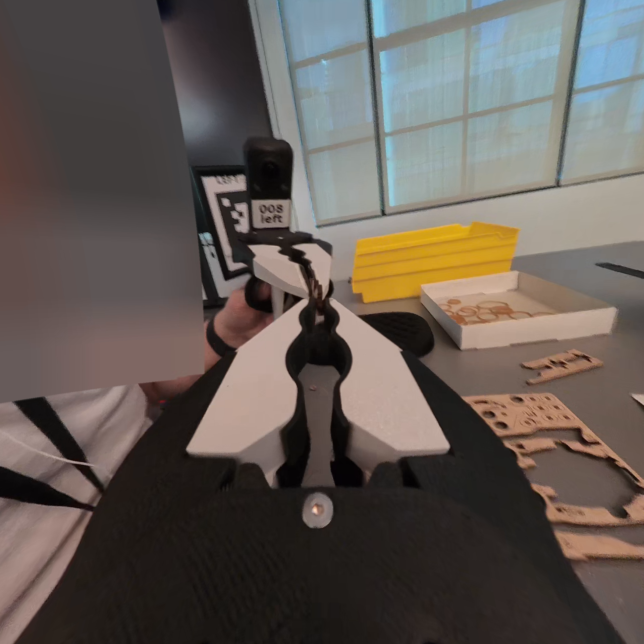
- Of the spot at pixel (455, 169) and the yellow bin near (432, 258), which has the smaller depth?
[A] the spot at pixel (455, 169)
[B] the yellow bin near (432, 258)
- B
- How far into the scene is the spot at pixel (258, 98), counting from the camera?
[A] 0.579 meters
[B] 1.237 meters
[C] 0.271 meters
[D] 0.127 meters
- B
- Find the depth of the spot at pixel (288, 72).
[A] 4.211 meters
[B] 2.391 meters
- B
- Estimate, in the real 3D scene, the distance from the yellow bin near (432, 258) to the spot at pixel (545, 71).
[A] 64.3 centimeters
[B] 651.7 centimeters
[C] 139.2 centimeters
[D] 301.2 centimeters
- D
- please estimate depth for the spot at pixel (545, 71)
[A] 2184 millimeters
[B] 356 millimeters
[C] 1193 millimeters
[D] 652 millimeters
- A
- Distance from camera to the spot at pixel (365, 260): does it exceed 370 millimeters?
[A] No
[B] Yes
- B
